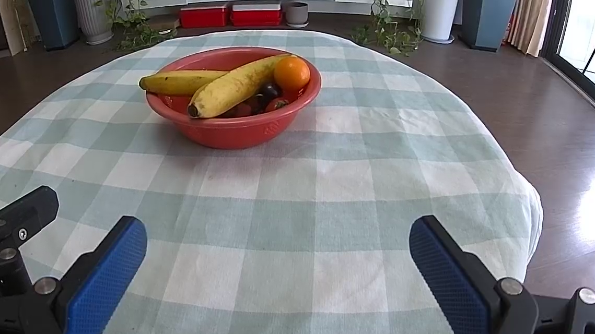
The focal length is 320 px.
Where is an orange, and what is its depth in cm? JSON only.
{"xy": [291, 74], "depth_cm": 33.0}
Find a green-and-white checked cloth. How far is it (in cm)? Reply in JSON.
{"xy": [277, 312], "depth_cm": 18.6}
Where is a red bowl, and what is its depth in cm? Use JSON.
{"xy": [219, 133], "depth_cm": 29.5}
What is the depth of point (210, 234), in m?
0.24
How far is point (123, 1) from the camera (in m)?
1.94
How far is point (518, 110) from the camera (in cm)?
128.7
